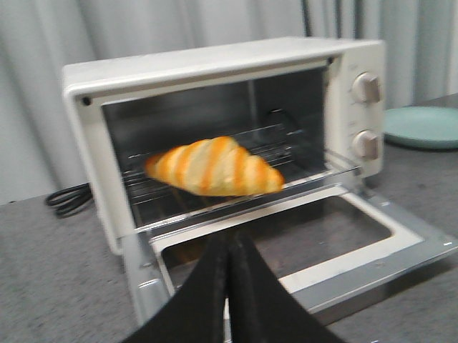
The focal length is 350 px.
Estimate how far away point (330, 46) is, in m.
0.386
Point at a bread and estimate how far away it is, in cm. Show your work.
Position in the image: (215, 167)
Edges: (214, 138), (214, 195)
Apparent span = 195 - 138 = 57 px
Real span ≈ 5.8 cm
Depth = focal length · real span / apparent span = 350 · 5.8 / 57 = 35.6 cm
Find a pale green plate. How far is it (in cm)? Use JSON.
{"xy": [425, 128], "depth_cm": 65.3}
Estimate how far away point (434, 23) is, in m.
0.876
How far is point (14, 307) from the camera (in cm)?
36.1
